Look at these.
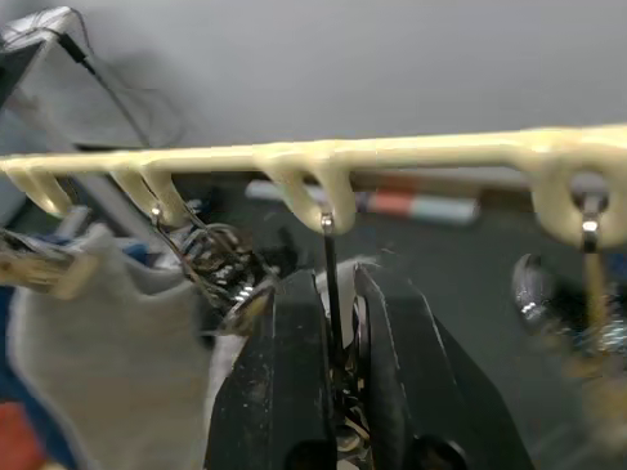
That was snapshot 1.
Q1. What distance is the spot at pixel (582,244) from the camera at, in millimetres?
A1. 78 millimeters

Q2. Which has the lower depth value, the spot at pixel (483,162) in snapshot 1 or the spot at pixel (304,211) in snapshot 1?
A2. The spot at pixel (483,162) in snapshot 1

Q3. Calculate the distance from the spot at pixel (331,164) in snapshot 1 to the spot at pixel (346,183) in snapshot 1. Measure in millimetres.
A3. 7 millimeters

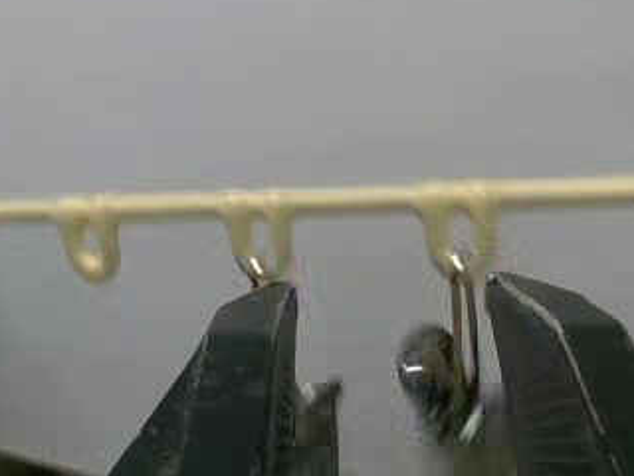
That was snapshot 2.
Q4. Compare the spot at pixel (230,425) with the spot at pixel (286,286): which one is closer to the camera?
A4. The spot at pixel (230,425)

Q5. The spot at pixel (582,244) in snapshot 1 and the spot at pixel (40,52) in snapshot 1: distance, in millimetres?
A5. 1037 millimeters

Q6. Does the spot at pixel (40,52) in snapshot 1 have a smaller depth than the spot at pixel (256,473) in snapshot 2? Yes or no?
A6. No

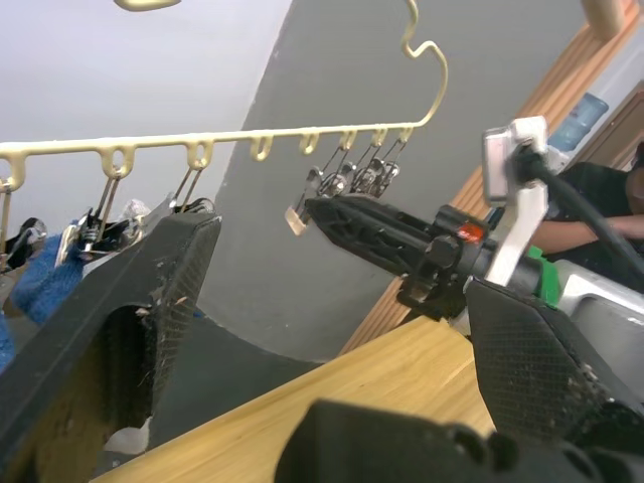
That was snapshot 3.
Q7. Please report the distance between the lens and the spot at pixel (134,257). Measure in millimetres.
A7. 72 millimeters

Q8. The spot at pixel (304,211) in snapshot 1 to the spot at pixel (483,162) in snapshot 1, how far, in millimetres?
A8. 36 millimeters

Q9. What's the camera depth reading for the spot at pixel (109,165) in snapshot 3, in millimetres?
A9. 114 millimeters

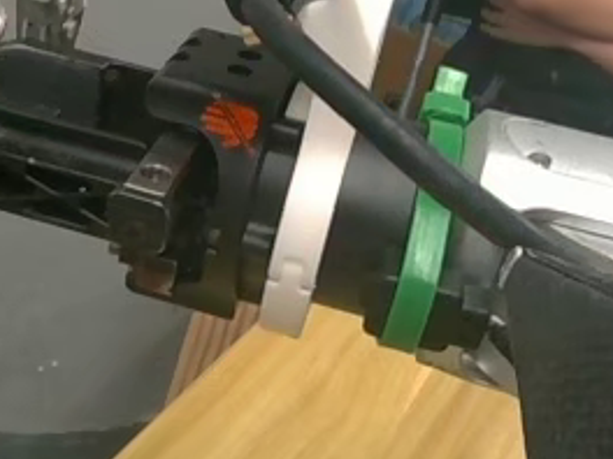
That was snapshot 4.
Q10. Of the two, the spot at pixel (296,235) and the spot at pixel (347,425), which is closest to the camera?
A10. The spot at pixel (296,235)

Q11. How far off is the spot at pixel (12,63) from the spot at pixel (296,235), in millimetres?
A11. 73 millimeters

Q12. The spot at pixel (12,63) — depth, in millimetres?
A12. 195 millimeters

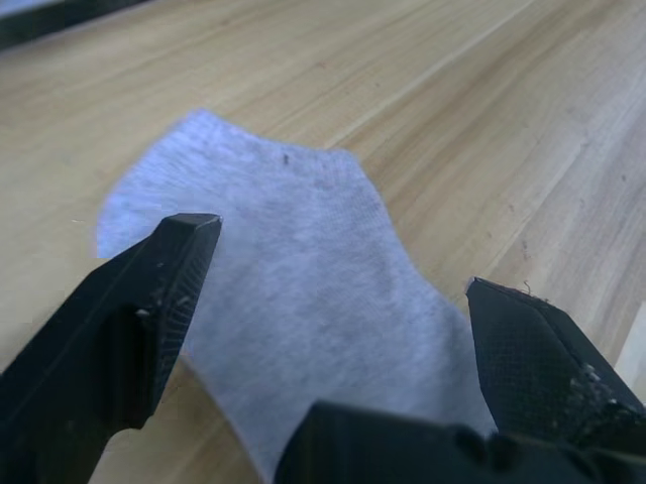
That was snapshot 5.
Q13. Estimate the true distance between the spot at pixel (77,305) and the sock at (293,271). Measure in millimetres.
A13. 57 millimeters

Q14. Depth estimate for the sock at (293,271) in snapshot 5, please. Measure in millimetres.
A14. 110 millimeters

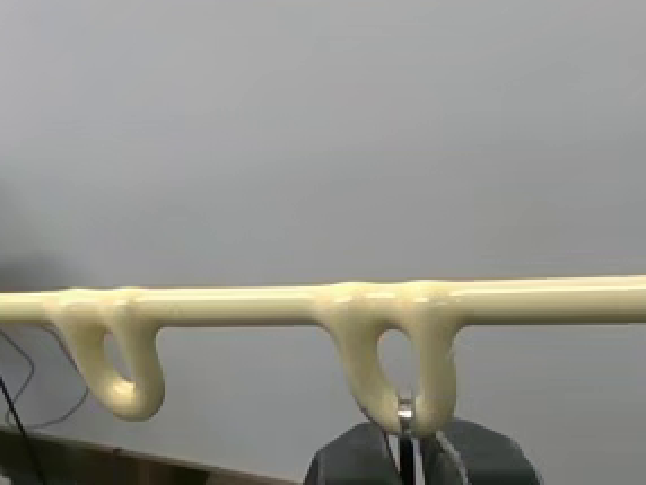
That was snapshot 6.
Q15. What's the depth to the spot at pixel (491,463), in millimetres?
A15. 82 millimeters

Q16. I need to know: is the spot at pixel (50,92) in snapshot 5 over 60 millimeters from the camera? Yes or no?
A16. Yes

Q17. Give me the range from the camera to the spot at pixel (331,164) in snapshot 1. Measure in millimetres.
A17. 82 millimeters

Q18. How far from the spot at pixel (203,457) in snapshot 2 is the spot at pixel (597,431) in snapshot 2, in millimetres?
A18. 35 millimeters

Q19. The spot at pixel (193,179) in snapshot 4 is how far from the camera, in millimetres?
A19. 194 millimeters

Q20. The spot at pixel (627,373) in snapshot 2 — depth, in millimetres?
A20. 74 millimeters

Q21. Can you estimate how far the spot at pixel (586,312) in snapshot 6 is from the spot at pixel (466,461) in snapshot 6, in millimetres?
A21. 21 millimeters

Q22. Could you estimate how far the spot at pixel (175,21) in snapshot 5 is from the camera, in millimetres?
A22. 171 millimeters

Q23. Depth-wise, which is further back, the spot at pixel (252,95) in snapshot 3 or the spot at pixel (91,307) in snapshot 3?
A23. The spot at pixel (252,95) in snapshot 3

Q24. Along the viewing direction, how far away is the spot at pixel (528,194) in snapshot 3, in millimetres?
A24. 181 millimeters

